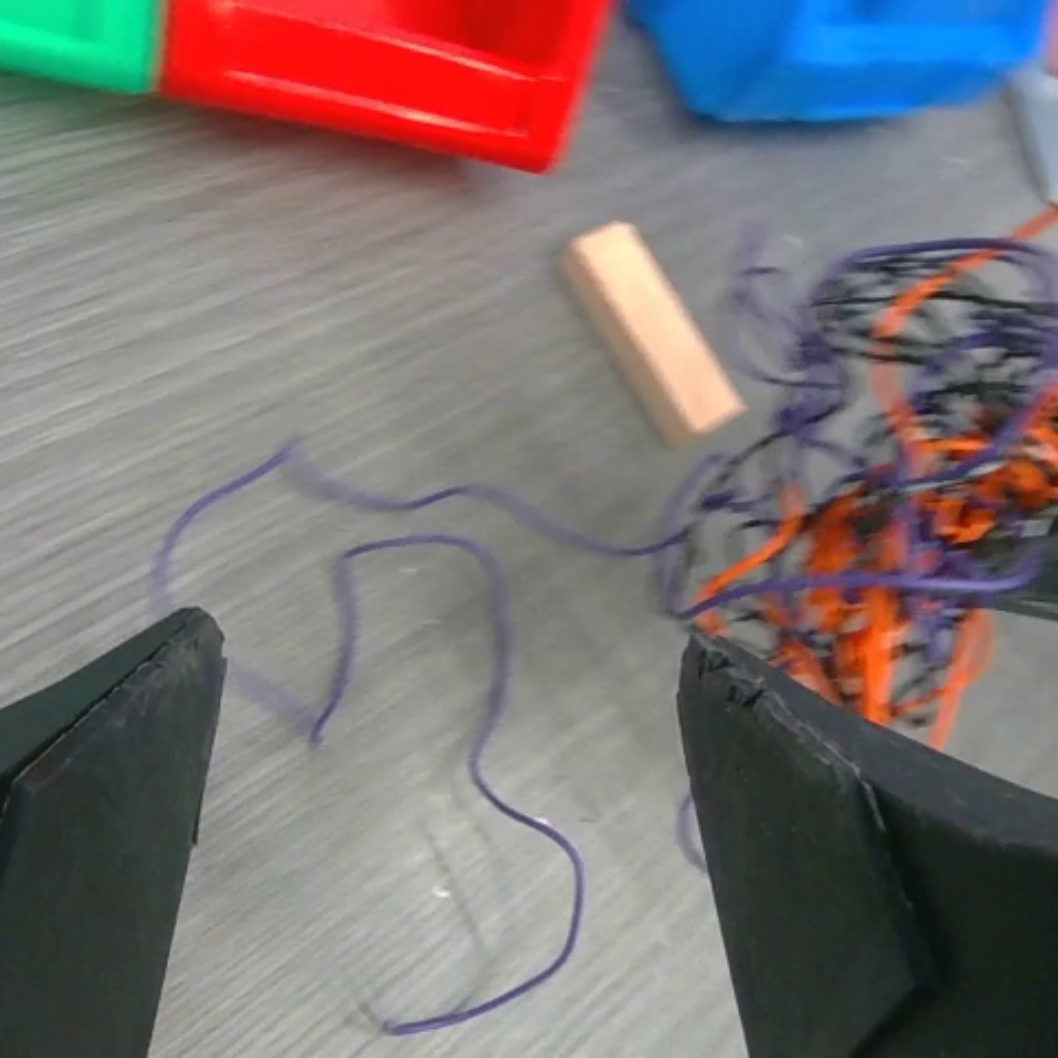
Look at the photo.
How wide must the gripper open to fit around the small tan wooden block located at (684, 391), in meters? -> Roughly 0.03 meters.
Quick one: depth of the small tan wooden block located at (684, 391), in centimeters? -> Close to 31 centimeters.
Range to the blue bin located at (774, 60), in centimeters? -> 32 centimeters from the camera.
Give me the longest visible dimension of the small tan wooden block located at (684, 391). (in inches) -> around 3 inches
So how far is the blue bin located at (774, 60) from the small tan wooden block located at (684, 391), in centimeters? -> Approximately 12 centimeters.
